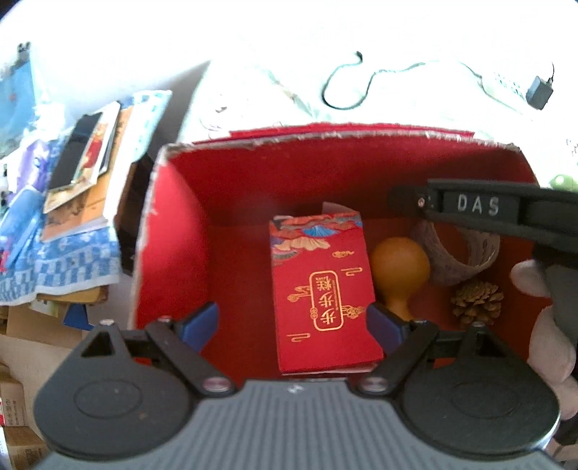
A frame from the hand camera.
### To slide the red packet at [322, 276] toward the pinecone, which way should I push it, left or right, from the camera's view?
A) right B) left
A

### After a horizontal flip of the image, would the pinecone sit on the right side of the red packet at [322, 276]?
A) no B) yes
A

